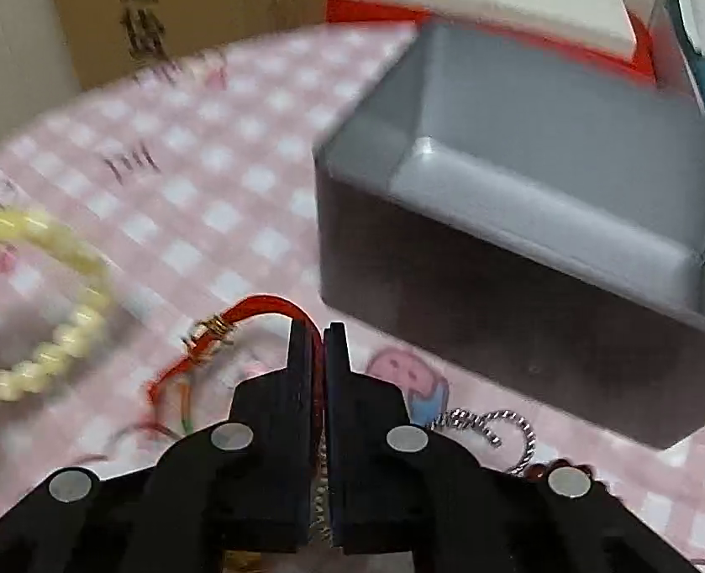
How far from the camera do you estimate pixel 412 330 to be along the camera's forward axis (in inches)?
6.57

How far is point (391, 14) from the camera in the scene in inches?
38.42

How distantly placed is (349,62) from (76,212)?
160mm

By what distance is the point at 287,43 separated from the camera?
271mm

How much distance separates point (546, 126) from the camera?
0.19 m

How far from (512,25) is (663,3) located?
47.0cm

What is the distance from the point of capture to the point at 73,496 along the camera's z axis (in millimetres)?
64

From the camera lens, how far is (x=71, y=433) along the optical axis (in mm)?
151

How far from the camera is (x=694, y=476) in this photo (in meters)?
0.15

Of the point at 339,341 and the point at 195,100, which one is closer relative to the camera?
the point at 339,341

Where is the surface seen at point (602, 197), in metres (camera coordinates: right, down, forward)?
(0.106, -0.034, 0.199)

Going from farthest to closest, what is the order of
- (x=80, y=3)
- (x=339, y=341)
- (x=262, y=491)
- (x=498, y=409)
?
(x=80, y=3) → (x=498, y=409) → (x=339, y=341) → (x=262, y=491)

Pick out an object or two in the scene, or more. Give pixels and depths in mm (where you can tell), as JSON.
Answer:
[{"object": "silver chain", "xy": [491, 426]}, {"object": "red cord bracelet", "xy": [260, 310]}, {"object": "open grey box", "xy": [483, 300], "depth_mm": 136}]

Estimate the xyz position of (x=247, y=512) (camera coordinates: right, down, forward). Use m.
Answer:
(-0.014, 0.033, 0.070)

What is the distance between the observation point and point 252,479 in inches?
2.99

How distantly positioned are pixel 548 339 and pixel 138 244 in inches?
6.00

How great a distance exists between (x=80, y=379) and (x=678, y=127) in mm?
230

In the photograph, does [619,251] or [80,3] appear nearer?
[619,251]
